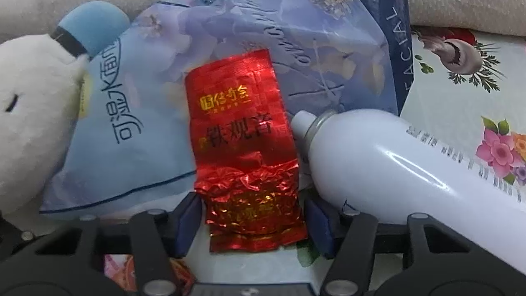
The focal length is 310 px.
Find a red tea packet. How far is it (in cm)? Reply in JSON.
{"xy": [242, 150], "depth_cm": 14.7}
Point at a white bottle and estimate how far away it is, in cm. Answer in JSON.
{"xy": [413, 175], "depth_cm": 11.8}
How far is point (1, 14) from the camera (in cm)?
31.2
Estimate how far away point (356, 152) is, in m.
0.13
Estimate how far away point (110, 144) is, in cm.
16.0
